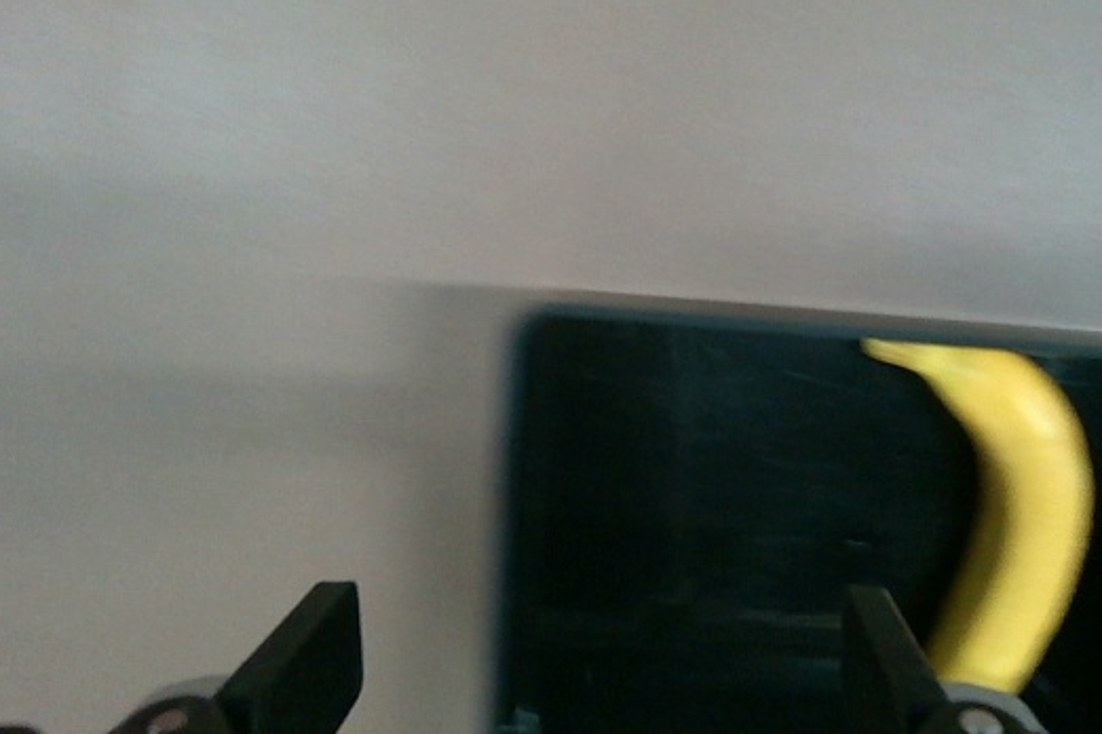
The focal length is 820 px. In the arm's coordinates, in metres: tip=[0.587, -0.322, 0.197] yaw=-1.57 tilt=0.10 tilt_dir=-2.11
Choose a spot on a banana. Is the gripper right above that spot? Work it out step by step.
Banana: pixel (1010, 597)
Where the gripper would land: (592, 400)
Error right in the picture: about 0.177 m
Error up in the picture: about -0.086 m
Picture right, in the arm's axes = (cos(yaw), sin(yaw)) = (cos(-1.57), sin(-1.57)) = (0.001, -1.000)
Picture up, in the arm's axes = (-sin(yaw), cos(yaw)) = (1.000, 0.001)
Move = error right * picture right + error up * picture up = 0.177 * (0.001, -1.000) + (-0.086) * (1.000, 0.001) = (-0.086, -0.177) m
Target = tip + move = (0.587, -0.322) + (-0.086, -0.177) = (0.501, -0.499) m
Length of the move = sqrt((-0.086)^2 + (-0.177)^2) = 0.197 m
Lined up (within 0.02 m)? 0.197 >= 0.02, so no
